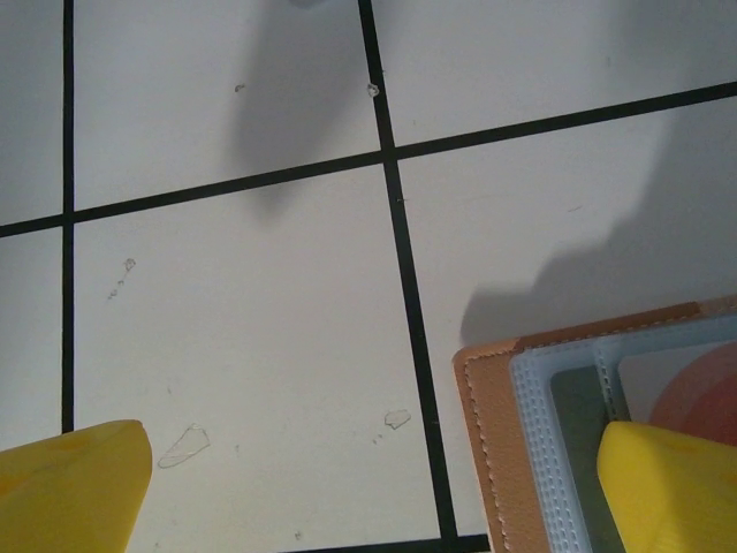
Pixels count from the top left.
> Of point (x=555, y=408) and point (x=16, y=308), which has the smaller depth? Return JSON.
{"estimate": "point (x=555, y=408)"}
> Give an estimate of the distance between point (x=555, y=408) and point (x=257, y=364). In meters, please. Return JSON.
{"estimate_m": 0.074}
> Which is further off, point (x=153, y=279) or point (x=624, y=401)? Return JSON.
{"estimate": "point (x=153, y=279)"}
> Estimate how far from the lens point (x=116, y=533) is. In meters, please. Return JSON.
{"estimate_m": 0.084}
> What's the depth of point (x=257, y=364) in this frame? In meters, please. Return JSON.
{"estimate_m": 0.121}
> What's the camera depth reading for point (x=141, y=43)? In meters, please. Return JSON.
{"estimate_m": 0.147}
